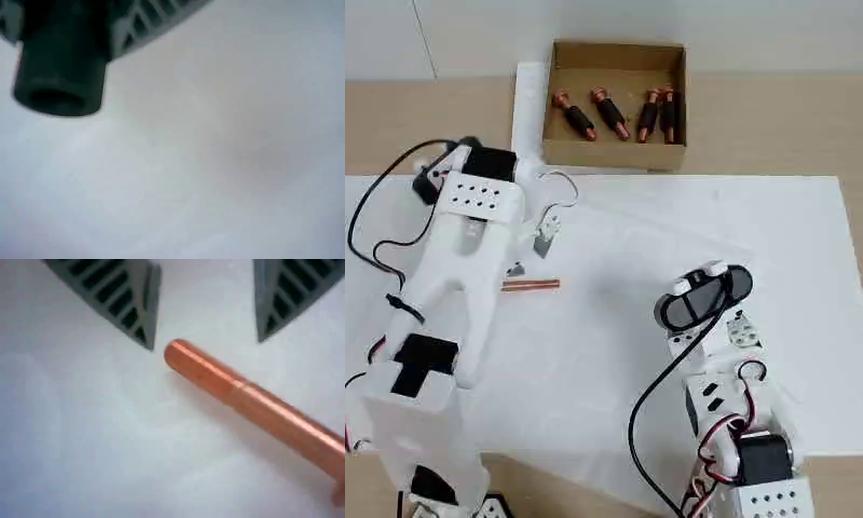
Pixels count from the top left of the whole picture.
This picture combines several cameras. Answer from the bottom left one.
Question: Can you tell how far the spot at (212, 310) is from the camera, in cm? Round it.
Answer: Around 14 cm

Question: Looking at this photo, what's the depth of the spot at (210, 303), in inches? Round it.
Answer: Around 5 in

